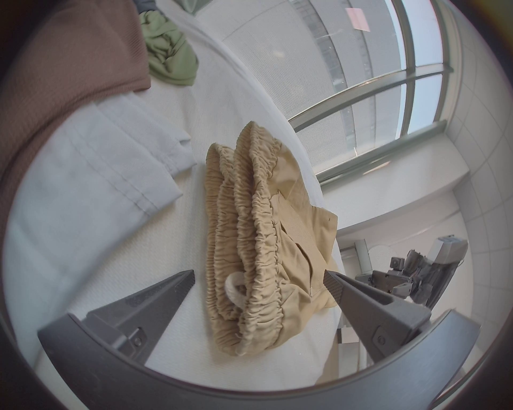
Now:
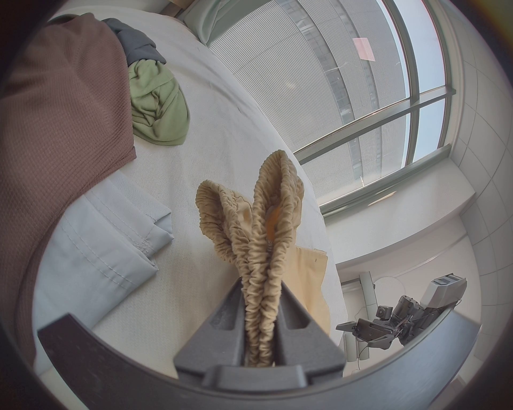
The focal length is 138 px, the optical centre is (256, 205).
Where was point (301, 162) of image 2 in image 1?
[295, 130]
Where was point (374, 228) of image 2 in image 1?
[368, 196]
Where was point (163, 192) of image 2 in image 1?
[180, 121]
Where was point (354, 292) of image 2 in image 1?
[349, 260]
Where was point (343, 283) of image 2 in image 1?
[341, 250]
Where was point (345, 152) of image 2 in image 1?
[338, 121]
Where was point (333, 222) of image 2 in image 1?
[329, 191]
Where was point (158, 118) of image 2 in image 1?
[170, 56]
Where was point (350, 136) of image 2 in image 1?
[342, 104]
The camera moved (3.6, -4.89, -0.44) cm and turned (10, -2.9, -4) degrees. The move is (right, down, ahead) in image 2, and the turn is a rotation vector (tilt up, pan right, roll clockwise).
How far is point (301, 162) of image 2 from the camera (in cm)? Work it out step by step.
In image 1: (295, 130)
Lens distortion: too large to triangulate
Depth ≈ 140.5 cm
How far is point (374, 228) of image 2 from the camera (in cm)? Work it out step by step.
In image 1: (368, 196)
Lens distortion: too large to triangulate
Depth ≈ 154.8 cm
